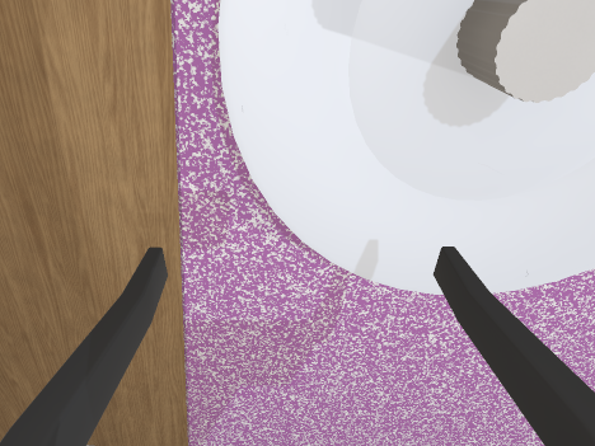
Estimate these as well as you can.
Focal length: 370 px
(1) Estimate how far from the lens the plate at x=402, y=103 is. Give it in cm.
Solution: 15.8 centimetres
(2) How far away does the cap at x=539, y=34 sit from the point where this was shot? Give it in cm.
Solution: 11.7 centimetres
(3) Please report the distance between the lens and the spot at x=272, y=412. Give it in cm.
Solution: 29.2 centimetres
(4) Determine whether the spot at x=337, y=381 is positioned at a distance of less than 20 centimetres from the camera. True or false?
Solution: false
